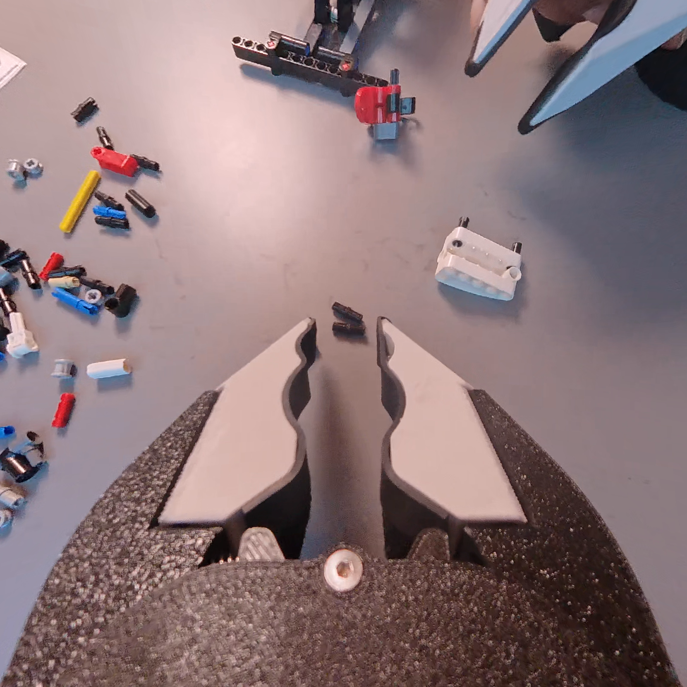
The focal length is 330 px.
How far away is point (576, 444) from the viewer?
0.15m

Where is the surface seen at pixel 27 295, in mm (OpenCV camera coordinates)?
(-161, -24, 177)

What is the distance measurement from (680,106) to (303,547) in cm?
33.9

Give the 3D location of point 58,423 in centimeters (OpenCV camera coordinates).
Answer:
(-12.7, 3.6, 15.2)

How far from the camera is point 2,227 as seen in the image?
0.19 m

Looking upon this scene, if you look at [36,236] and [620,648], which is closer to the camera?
[620,648]

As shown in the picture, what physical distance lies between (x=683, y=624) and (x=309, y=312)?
0.682ft

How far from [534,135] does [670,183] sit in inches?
3.28

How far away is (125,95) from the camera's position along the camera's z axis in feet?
0.72

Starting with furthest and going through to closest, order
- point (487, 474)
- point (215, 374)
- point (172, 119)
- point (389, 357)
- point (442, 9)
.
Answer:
point (442, 9), point (172, 119), point (215, 374), point (389, 357), point (487, 474)

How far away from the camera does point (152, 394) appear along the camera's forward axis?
16.0 centimetres

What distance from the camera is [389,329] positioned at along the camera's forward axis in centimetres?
12.7

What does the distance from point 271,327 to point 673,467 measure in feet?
0.66

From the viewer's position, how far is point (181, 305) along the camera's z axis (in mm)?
175

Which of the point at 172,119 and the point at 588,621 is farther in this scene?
the point at 172,119

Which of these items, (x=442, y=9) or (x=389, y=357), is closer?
(x=389, y=357)

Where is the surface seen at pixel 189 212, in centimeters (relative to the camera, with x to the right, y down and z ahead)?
(-8.5, -7.2, 19.3)

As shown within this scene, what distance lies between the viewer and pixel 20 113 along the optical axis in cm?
21.5

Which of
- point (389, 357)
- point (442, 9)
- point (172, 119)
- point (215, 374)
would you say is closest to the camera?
point (389, 357)

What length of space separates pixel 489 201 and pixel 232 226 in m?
0.15

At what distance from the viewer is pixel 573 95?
0.420 feet

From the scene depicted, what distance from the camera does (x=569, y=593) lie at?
0.05 m

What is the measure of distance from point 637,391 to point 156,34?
0.36 metres
